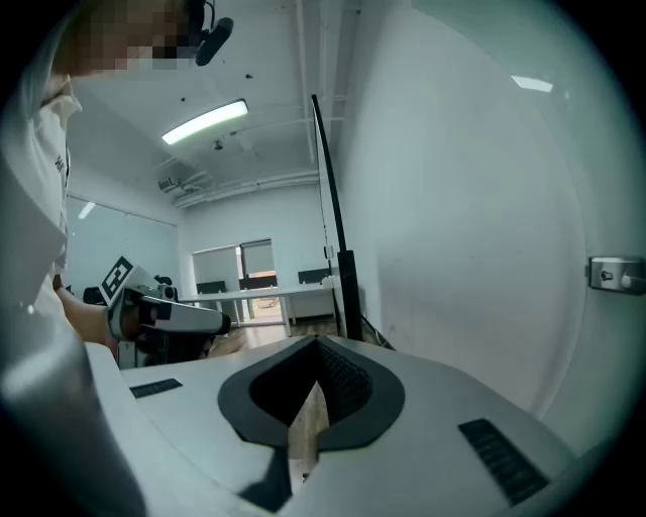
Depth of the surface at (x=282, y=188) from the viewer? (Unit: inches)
Roughly 116.3in.
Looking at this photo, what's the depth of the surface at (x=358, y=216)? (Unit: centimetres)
Roughly 215.9cm.
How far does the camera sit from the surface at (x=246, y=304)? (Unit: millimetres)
Roughly 2961mm.
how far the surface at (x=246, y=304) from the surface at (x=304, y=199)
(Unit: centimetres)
Roughly 249.9cm.
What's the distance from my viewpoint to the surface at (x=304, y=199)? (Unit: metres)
Roughly 2.958m.
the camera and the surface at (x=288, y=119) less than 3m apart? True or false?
True.
